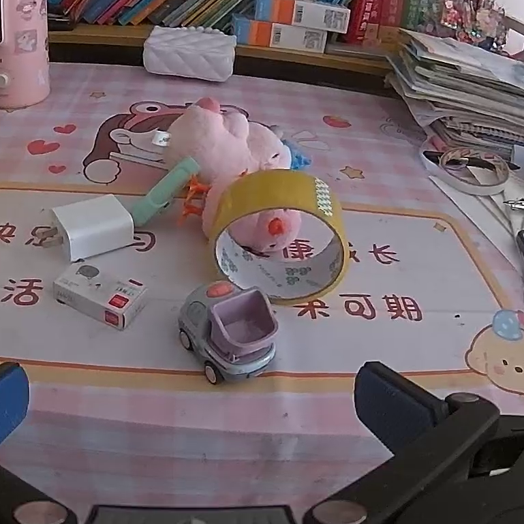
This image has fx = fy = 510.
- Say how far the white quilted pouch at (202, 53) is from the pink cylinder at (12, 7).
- Approximately 26.1 cm.
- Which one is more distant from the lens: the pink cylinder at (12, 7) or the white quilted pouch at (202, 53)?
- The white quilted pouch.
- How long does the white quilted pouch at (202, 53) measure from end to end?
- 12.2 cm.
